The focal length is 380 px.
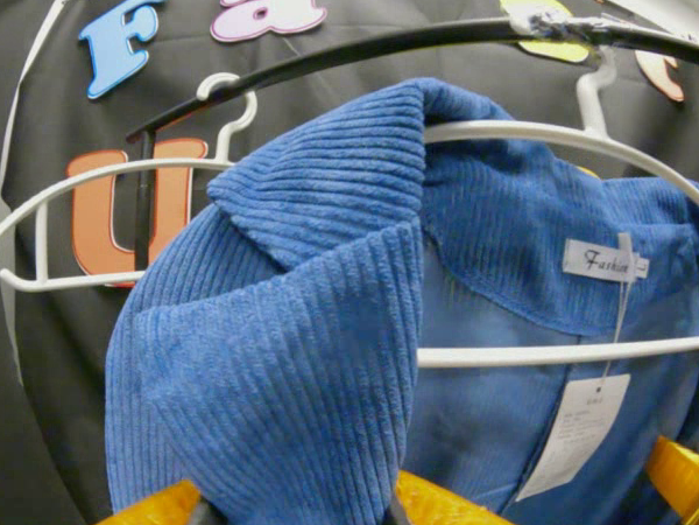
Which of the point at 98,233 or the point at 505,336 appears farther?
the point at 98,233

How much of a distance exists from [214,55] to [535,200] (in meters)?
0.654

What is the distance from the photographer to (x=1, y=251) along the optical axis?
52.0 centimetres

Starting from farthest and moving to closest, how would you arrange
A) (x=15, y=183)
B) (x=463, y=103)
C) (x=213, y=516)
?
(x=15, y=183)
(x=463, y=103)
(x=213, y=516)

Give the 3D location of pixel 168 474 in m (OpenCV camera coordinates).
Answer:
(-0.061, 0.081, 0.097)

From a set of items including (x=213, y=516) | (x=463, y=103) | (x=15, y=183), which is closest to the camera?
(x=213, y=516)

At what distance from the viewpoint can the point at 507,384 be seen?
0.435ft

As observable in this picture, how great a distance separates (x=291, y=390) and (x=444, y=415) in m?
0.082

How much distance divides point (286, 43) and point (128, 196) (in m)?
0.414

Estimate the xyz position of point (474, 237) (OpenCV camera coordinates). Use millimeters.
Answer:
(45, -11, 128)

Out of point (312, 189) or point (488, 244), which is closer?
point (312, 189)

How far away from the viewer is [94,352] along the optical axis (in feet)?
1.929

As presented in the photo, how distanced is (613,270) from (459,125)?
9.2cm

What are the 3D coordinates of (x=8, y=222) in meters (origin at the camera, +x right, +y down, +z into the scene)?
(-0.180, -0.034, 0.137)

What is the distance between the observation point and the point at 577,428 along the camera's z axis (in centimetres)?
13.3

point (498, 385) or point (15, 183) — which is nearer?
point (498, 385)

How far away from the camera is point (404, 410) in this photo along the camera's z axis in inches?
3.59

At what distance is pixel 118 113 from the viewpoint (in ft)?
1.807

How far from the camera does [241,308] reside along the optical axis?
9.3 cm

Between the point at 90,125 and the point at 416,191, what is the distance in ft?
2.443

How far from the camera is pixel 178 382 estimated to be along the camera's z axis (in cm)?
8.6

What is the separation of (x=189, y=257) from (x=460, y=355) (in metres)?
0.101

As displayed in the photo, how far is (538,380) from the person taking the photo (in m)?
0.132
